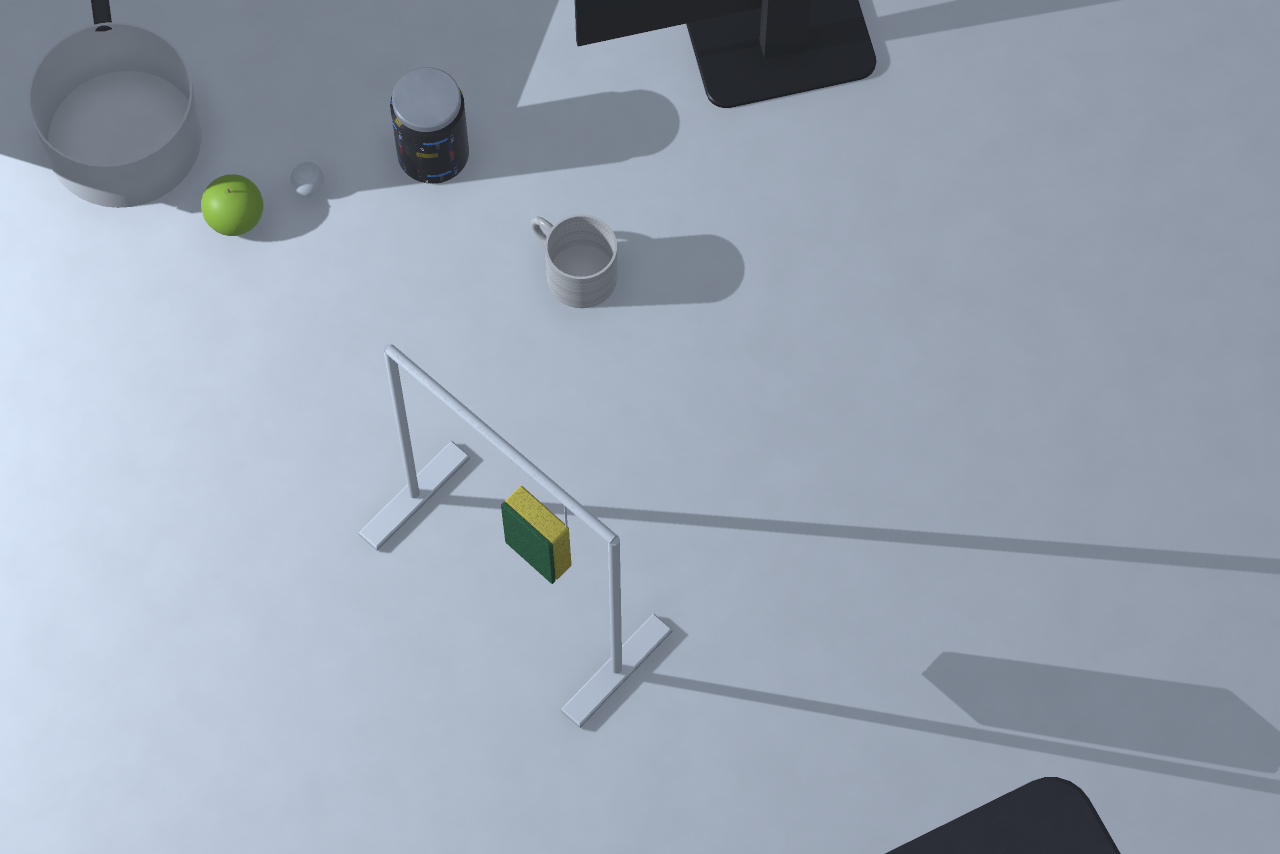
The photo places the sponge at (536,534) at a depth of 11.5 ft.
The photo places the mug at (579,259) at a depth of 13.2 ft.
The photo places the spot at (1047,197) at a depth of 13.3 ft.
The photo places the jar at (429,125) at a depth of 12.9 ft.
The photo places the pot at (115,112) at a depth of 13.5 ft.
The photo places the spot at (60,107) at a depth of 13.5 ft.
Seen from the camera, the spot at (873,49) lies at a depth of 13.6 ft.
